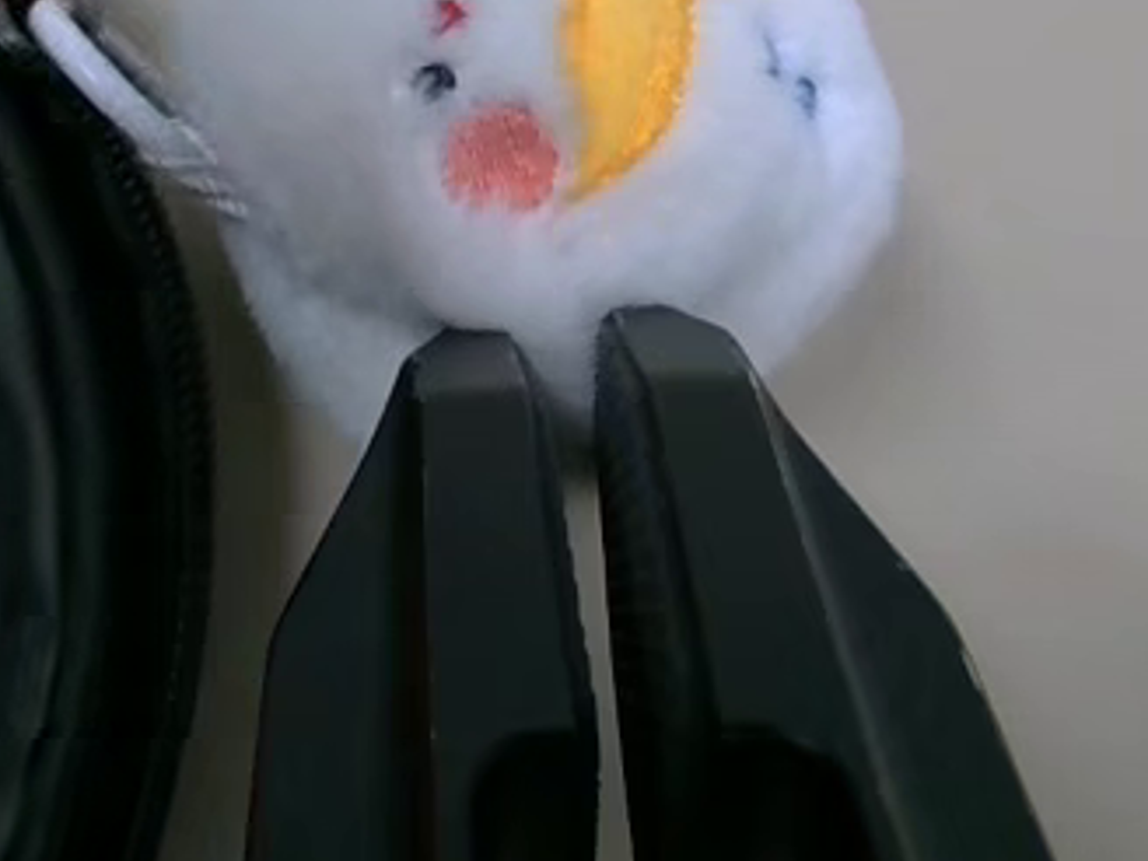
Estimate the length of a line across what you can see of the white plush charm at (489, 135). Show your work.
Physical size ≈ 5.4 cm
Edges: (213, 161), (889, 98)
Apparent size = √((889 - 213)² + (161 - 98)²) = 679 px
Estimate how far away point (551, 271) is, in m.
0.093
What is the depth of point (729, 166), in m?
0.098
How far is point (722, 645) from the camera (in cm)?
6.3
